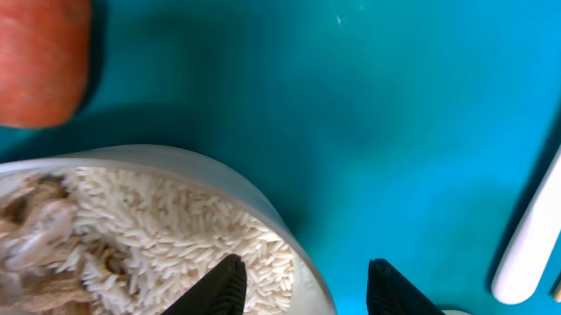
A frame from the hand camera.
- In the camera's view, which way, left or right, should the carrot at (37, 3) be pushed to move it toward the gripper?
- Right.
- Suppose a hand presses on the camera-view left side of the carrot at (37, 3) and shoves it sideways; will the carrot at (37, 3) go toward the gripper or away from the gripper?
- Toward the gripper.
